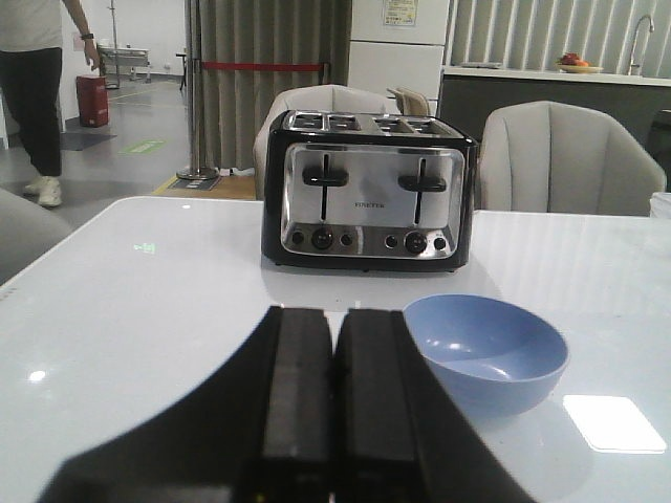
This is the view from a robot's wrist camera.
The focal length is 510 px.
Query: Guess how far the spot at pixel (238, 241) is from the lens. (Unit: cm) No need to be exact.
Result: Approximately 73 cm.
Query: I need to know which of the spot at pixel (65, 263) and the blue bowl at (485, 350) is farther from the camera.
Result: The spot at pixel (65, 263).
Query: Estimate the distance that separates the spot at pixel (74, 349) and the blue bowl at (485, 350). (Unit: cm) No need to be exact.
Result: Approximately 37 cm.
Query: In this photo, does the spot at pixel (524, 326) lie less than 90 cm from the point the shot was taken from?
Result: Yes.
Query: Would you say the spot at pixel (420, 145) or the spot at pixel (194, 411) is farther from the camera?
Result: The spot at pixel (420, 145).
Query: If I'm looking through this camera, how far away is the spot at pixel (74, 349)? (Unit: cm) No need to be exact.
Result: Approximately 46 cm.
